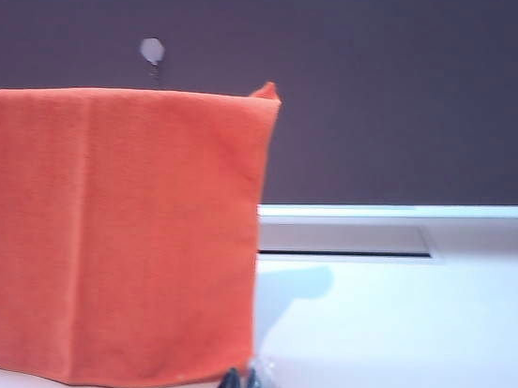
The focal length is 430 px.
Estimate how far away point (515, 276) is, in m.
0.491
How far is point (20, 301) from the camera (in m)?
0.363
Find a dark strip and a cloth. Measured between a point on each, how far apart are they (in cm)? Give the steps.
Dark strip: pixel (357, 253), depth ≈ 55.2 cm
Cloth: pixel (121, 193), depth ≈ 34.2 cm
Difference across the image ≈ 23.5 cm
Depth difference = 55.2 - 34.2 = 21.0 cm
Total distance = √(difference across the image² + depth difference²) = √(23.5² + 21.0²) = 31.5 cm
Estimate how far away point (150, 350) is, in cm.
34.8
